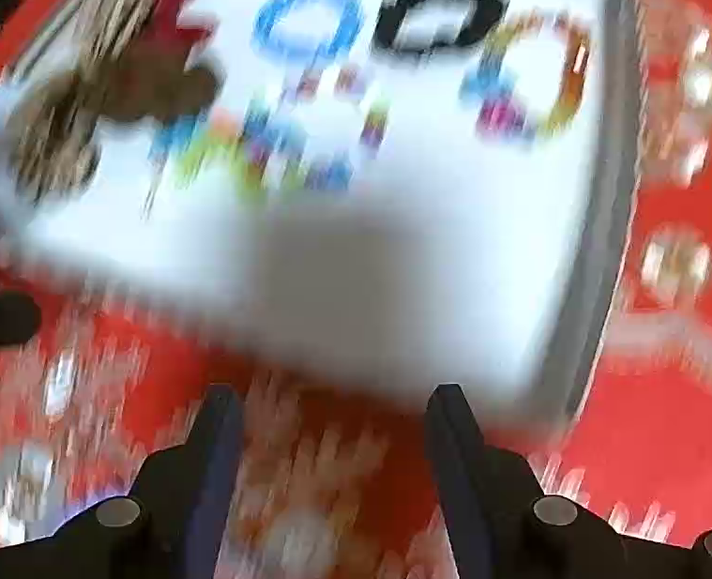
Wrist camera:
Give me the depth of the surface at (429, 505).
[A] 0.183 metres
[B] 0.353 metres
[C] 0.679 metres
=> A
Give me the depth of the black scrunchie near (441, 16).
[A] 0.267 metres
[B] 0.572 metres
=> A
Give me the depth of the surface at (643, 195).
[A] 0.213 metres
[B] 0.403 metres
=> A
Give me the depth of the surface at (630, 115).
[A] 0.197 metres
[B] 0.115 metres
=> A
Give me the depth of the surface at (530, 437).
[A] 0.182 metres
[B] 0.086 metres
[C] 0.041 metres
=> A
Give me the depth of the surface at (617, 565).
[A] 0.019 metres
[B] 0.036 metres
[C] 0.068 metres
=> C
